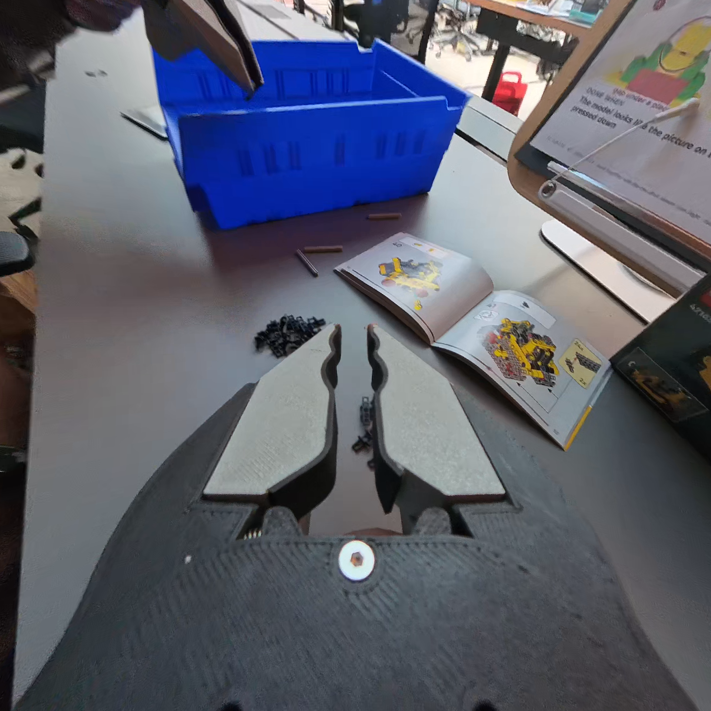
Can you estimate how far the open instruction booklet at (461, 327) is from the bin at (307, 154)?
Looks like 215 mm.

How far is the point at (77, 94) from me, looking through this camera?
Around 479 mm.

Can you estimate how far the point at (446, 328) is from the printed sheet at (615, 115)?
218 mm

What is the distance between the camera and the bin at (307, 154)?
Maybe 280 mm.

